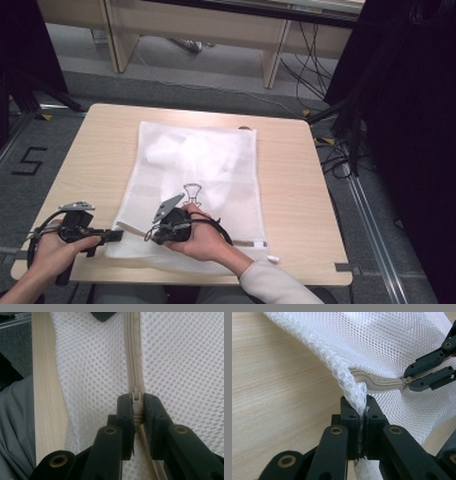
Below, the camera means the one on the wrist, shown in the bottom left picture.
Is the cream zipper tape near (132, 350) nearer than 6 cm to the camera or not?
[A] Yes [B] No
[B] No
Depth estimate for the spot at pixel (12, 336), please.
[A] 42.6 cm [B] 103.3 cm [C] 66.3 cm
[B] 103.3 cm
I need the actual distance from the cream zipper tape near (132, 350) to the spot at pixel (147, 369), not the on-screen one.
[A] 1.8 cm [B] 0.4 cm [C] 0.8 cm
[A] 1.8 cm
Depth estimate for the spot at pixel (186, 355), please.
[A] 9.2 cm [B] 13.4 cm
[B] 13.4 cm
